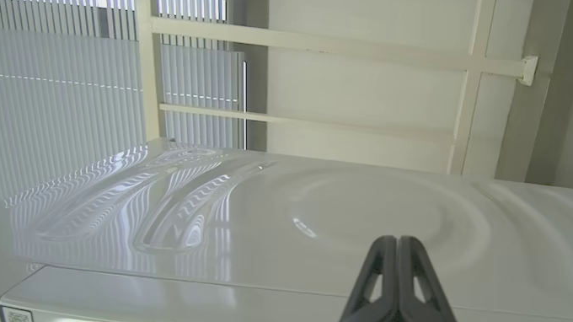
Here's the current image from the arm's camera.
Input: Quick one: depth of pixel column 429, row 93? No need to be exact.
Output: ~101 cm
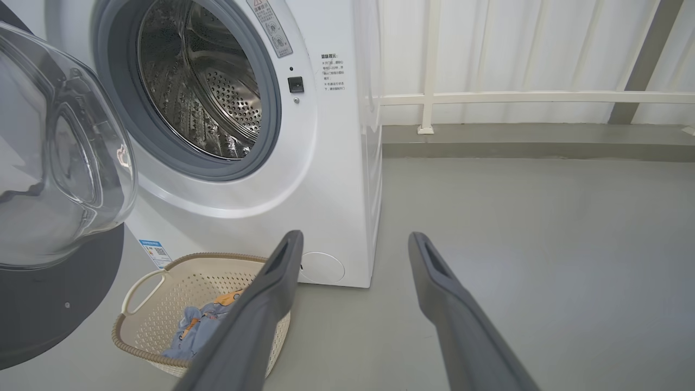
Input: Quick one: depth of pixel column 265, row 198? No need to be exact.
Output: ~52 cm
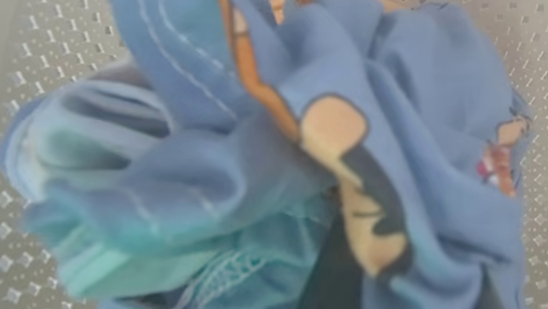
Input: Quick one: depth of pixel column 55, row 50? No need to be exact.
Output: ~24 cm
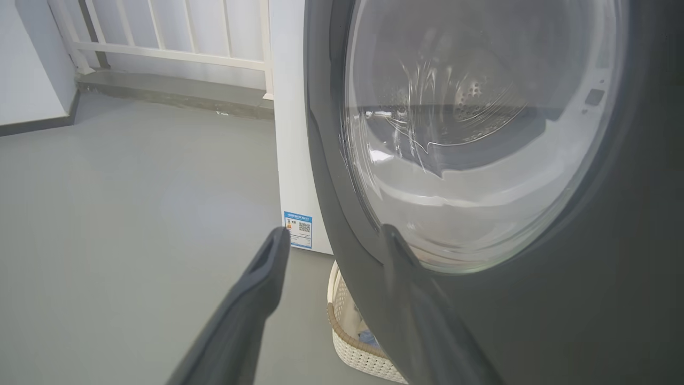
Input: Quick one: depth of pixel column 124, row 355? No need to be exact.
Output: ~44 cm
